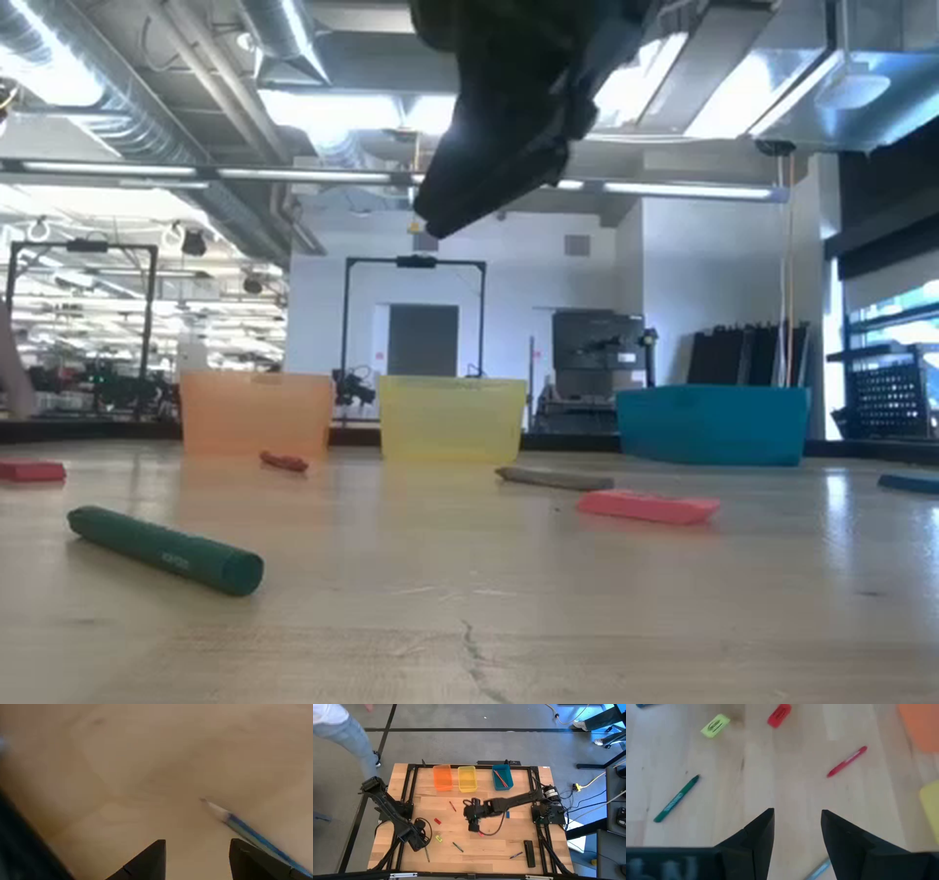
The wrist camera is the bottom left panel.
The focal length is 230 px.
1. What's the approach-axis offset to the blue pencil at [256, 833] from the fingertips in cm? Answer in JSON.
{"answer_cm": 3.4}
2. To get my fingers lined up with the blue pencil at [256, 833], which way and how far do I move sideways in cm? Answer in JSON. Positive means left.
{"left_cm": -4.2}
